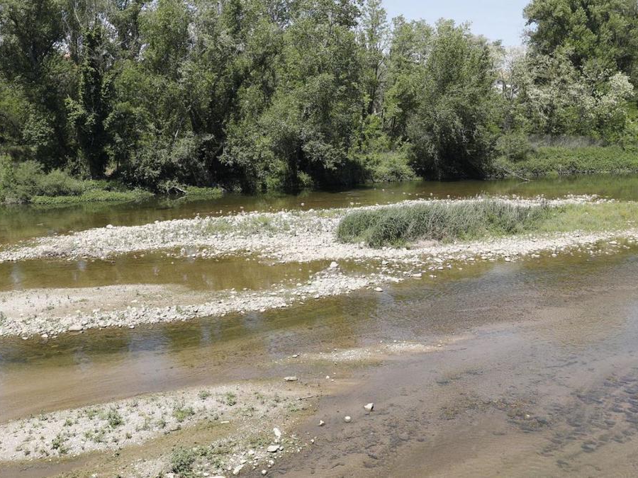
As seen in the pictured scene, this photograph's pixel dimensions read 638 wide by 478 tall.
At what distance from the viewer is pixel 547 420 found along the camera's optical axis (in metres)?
10.3

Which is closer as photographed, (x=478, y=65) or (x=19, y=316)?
(x=19, y=316)

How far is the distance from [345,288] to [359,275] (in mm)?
1610

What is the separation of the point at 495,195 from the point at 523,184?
9.54 meters

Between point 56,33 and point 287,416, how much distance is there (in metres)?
50.6

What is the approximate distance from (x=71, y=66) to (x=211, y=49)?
13.5 metres

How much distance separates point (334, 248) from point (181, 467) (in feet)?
51.4

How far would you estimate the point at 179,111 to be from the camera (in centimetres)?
4884

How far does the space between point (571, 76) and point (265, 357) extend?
60.5m

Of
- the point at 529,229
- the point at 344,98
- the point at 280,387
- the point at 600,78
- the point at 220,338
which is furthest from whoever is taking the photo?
the point at 600,78

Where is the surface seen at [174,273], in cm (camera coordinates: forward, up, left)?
(2251, -135, 561)

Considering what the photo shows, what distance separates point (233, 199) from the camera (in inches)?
1779

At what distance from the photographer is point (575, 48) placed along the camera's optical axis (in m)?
65.0

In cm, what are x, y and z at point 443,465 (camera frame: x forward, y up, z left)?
(924, -375, -206)

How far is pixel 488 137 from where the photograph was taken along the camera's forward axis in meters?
55.3

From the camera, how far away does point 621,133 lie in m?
63.0

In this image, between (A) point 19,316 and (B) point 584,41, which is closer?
(A) point 19,316

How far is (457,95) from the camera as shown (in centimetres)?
5183

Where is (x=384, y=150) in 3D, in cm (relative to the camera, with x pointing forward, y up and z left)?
(5853, 920, -684)

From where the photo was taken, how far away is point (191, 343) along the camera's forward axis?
49.7 ft

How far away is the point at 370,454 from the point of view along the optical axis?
31.6 ft

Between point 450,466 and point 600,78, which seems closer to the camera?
point 450,466

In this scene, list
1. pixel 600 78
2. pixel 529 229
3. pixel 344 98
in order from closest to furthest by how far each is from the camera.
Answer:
pixel 529 229 < pixel 344 98 < pixel 600 78
